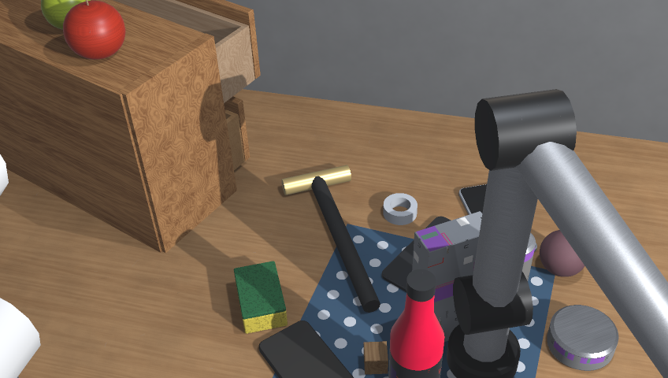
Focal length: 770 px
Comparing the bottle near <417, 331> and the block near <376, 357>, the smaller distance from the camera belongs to the bottle.
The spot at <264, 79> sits 148 centimetres from the camera.
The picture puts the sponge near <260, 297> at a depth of 103 centimetres.
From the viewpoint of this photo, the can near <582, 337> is 97 centimetres away.
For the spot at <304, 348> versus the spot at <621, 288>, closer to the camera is the spot at <621, 288>.
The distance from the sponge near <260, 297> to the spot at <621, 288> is 50 centimetres.
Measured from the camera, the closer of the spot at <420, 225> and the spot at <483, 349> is the spot at <483, 349>.
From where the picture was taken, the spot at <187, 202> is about 115 centimetres away.
